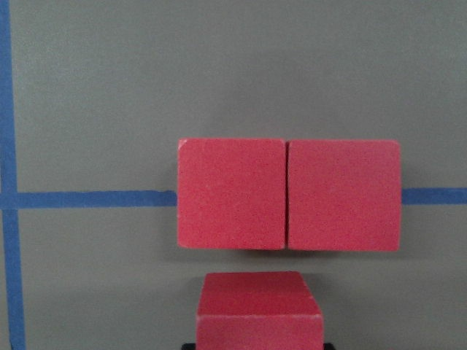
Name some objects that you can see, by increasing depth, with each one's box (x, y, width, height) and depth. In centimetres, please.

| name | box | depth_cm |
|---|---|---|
| blue tape | [402, 187, 65, 18] | 20.3 |
| blue tape | [0, 190, 177, 19] | 20.6 |
| blue tape | [0, 0, 17, 193] | 20.6 |
| blue tape | [2, 209, 24, 141] | 20.8 |

